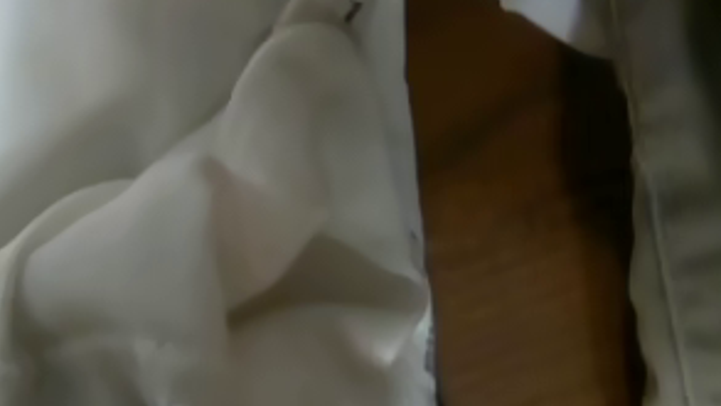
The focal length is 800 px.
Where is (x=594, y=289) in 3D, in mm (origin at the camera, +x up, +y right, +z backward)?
(-16, 43, -163)

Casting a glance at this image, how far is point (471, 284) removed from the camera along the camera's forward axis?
0.526ft

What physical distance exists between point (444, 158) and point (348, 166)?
0.027 meters

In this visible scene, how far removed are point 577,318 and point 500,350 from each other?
16 millimetres

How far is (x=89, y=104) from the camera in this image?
0.146 meters

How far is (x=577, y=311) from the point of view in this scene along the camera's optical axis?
0.536ft

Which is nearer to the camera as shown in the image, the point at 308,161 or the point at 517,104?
the point at 308,161

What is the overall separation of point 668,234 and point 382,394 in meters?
0.051

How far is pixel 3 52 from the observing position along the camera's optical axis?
144 millimetres

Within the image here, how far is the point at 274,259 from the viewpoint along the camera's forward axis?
0.128m

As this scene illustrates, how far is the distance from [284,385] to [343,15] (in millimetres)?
65

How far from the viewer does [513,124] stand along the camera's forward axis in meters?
0.158

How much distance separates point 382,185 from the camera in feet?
0.455

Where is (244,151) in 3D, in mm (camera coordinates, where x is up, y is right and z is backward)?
(8, -19, -129)

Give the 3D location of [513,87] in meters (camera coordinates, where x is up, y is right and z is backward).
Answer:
(0.022, 0.028, -0.158)

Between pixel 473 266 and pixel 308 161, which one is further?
pixel 473 266

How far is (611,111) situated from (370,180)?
0.169 feet

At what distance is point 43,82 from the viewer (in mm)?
145

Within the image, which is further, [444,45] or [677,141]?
[444,45]

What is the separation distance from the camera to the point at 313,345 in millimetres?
131
